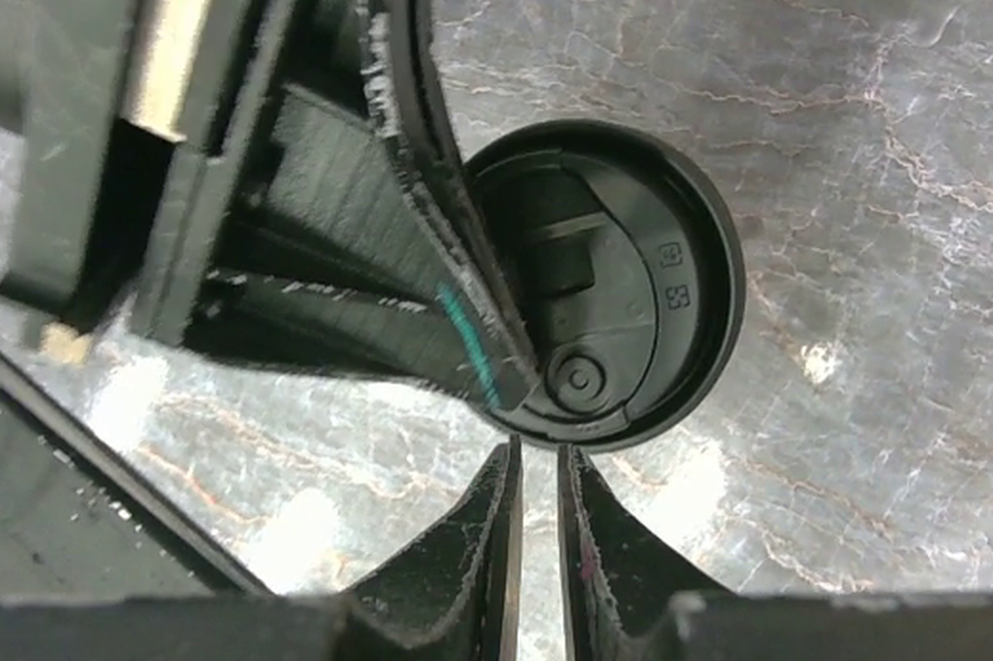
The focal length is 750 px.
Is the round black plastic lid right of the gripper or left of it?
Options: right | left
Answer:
right
